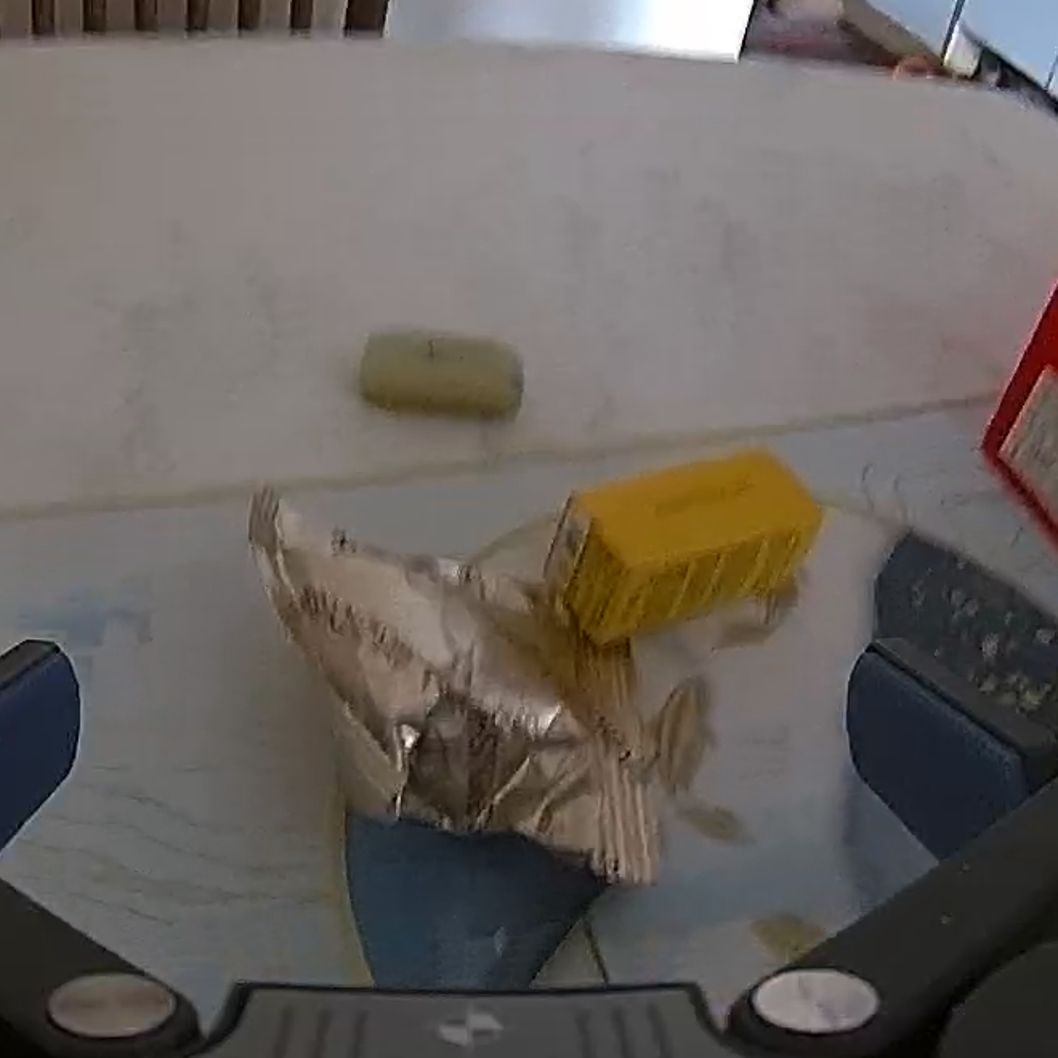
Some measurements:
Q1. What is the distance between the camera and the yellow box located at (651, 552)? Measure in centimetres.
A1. 29.9

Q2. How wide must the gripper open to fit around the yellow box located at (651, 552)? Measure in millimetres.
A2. 40

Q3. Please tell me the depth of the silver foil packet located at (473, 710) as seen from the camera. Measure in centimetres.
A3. 24.1

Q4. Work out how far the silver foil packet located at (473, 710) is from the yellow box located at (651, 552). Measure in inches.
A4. 3.1

